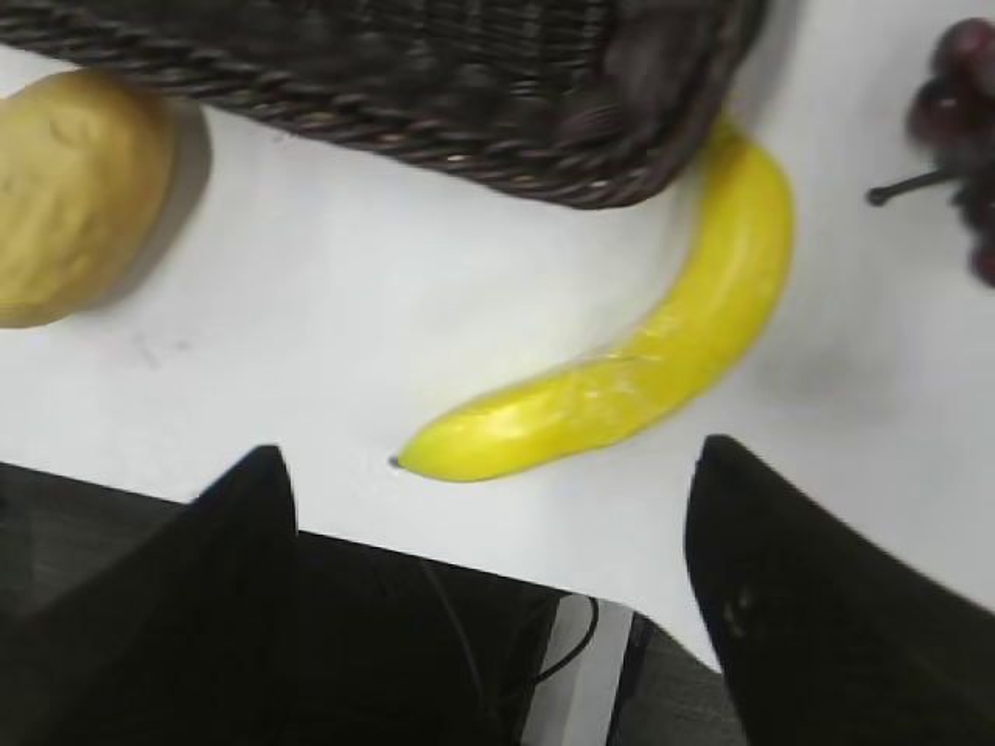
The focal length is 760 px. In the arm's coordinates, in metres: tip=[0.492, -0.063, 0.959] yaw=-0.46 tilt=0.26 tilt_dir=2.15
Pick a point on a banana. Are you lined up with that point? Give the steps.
Banana: at (596, 403)
Where the gripper would land: (590, 280)
Gap right in the image ≈ 0.005 m
Gap up in the image ≈ -0.040 m
Image right, in the arm's axes = (cos(yaw), sin(yaw)) = (cos(-0.46), sin(-0.46)) = (0.896, -0.444)
Image up, in the arm's axes = (-sin(yaw), cos(yaw)) = (0.444, 0.896)
Move = gap right × image right + gap up × image up = 0.005 × (0.896, -0.444) + (-0.040) × (0.444, 0.896) = (-0.013, -0.038) m
New position = tip + move = (0.492, -0.063) + (-0.013, -0.038) = (0.479, -0.101) m
Distance to move = √((-0.013)² + (-0.038)²) = 0.040 m
Lined up (within 0.02 m)? 0.040 ≥ 0.02, so no
